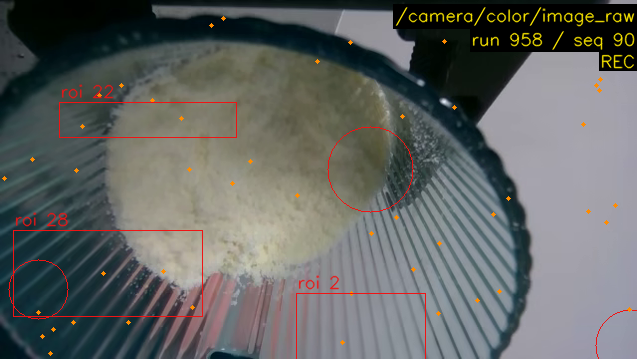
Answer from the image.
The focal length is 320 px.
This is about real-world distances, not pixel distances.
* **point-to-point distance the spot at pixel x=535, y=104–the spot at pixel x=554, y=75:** 3 centimeters
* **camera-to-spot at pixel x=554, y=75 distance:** 28 centimeters
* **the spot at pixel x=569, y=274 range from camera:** 31 centimeters
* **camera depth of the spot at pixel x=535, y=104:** 29 centimeters
